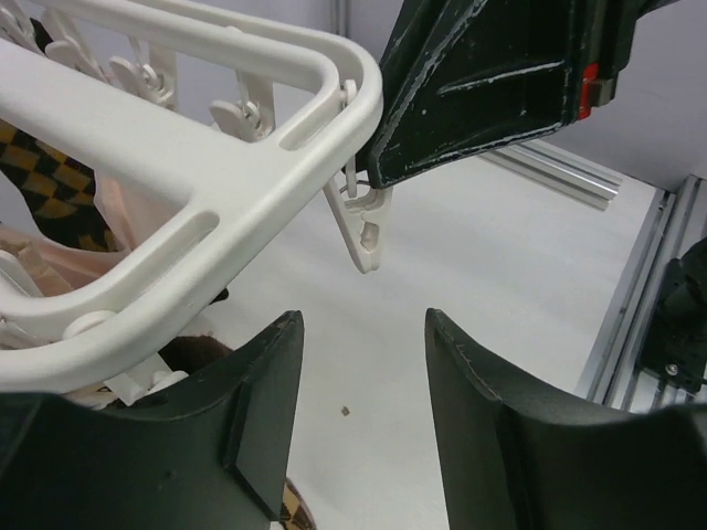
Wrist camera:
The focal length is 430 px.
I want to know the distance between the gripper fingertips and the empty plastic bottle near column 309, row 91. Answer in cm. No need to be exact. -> empty plastic bottle not visible
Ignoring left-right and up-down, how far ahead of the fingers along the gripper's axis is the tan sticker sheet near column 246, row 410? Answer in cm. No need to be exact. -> no tan sticker sheet in view
Does the photo show a dangling clip? -> yes
